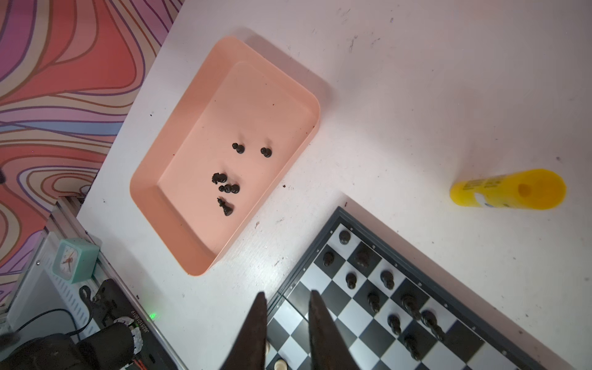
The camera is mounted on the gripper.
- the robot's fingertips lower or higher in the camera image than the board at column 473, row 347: higher
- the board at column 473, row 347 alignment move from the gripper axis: 7.1 inches right / 5.2 inches down
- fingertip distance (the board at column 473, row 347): 9.0 inches
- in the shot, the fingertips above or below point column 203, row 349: above
